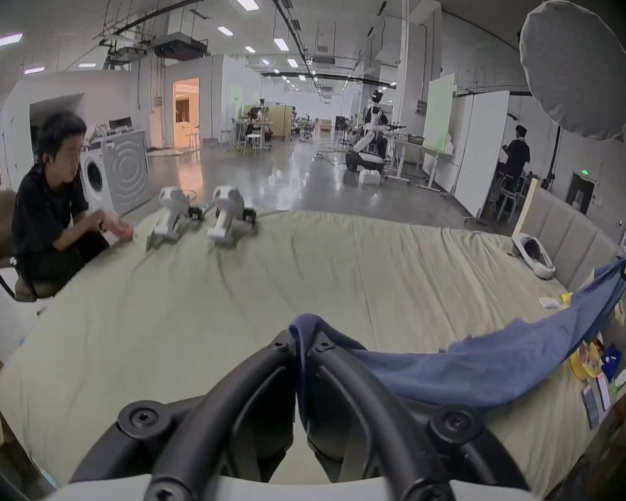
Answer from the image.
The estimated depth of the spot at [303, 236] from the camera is 0.769 m.
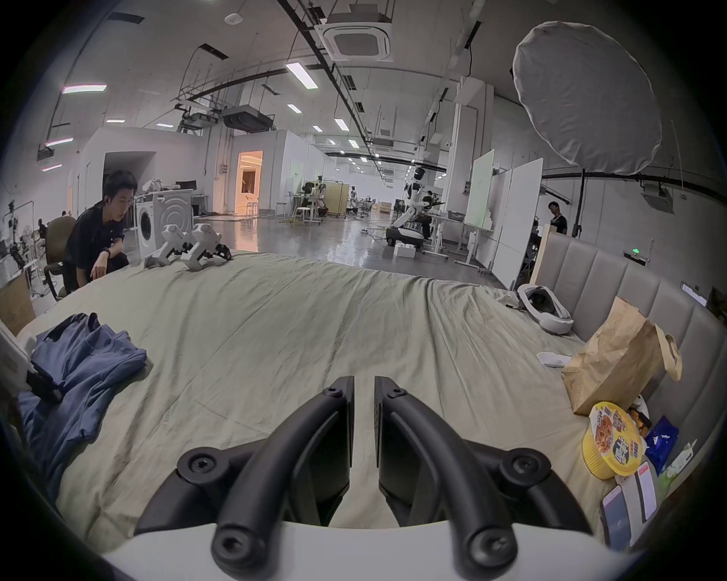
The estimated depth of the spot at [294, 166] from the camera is 6.072 m.
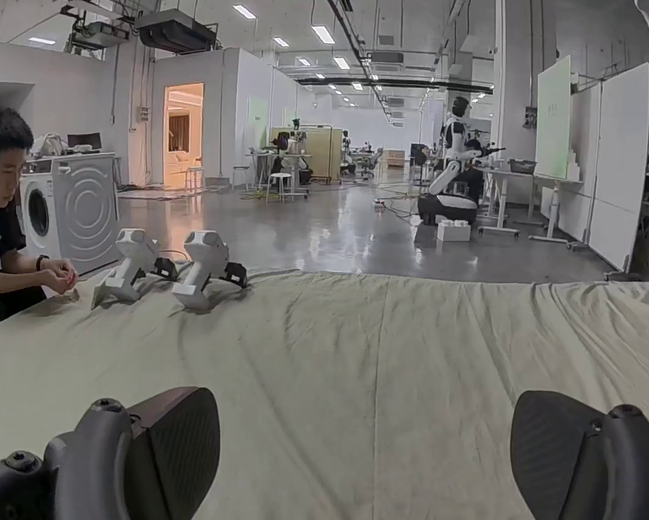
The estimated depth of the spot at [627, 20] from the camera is 3.956 m.
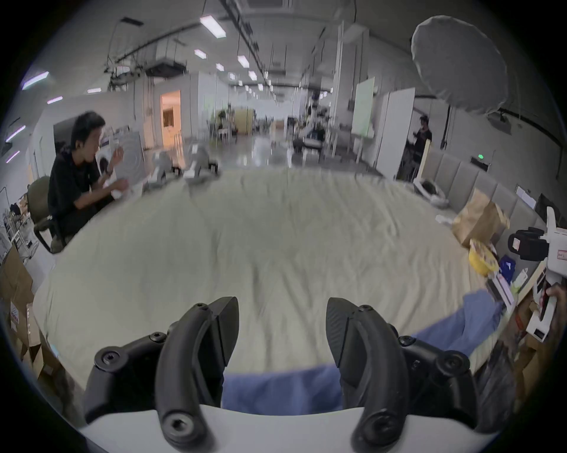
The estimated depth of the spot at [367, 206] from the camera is 0.629 m.
